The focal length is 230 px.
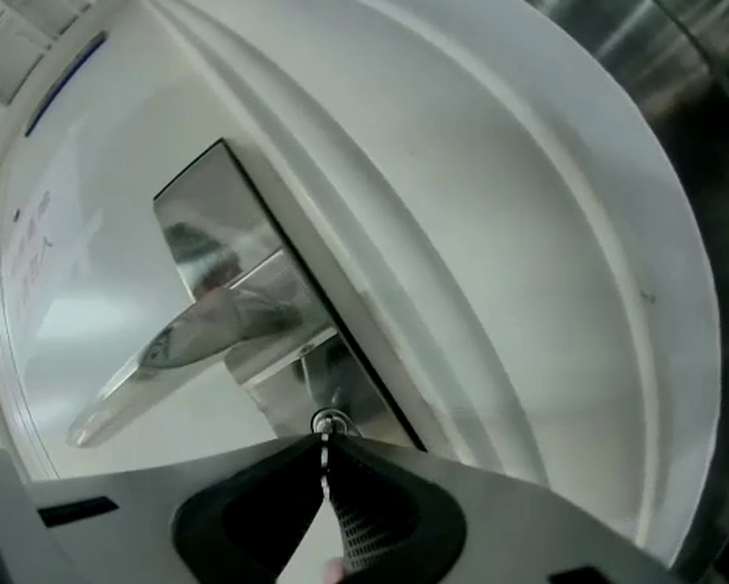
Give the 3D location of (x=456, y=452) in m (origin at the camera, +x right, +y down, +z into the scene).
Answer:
(0.052, 0.083, 0.107)

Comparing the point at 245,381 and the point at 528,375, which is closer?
the point at 528,375

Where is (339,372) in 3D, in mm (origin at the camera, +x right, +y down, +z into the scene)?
(-12, 42, 117)

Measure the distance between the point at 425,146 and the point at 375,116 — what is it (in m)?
0.027

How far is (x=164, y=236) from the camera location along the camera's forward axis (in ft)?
0.426

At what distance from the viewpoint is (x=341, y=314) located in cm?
12.8

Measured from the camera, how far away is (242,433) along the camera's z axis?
0.124 m

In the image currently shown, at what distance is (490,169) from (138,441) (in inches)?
11.75

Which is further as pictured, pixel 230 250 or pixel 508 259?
pixel 230 250

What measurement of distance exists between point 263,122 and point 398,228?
95 millimetres

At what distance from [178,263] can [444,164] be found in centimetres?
16.2

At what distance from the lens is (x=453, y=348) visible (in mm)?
97

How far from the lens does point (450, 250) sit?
0.095 m

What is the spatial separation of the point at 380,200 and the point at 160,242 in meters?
0.156

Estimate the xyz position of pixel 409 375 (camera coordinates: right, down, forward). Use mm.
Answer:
(25, 44, 122)

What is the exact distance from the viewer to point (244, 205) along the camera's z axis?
5.07 inches

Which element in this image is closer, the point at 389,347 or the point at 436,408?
the point at 436,408

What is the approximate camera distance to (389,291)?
0.333 feet

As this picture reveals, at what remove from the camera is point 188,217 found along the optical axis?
5.10 inches

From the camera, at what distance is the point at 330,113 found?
0.102 metres
